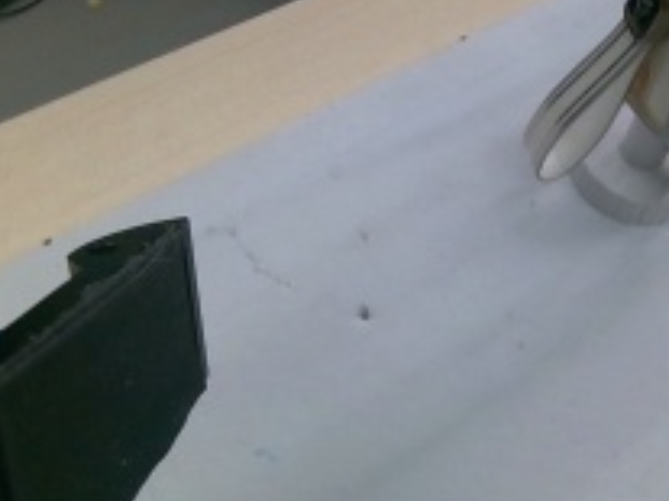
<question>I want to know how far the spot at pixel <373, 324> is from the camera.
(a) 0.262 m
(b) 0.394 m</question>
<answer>a</answer>
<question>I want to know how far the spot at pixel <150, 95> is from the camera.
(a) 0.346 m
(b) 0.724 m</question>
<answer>a</answer>
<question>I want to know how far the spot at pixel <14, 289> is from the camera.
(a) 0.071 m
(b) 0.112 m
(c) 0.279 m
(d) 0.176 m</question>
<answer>c</answer>
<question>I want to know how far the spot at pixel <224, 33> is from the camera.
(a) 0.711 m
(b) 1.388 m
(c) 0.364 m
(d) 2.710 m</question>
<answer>c</answer>
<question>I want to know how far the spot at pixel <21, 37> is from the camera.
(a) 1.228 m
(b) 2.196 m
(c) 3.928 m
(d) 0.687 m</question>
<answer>a</answer>
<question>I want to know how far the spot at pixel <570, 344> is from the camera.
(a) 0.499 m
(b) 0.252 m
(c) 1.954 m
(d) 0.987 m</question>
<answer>b</answer>
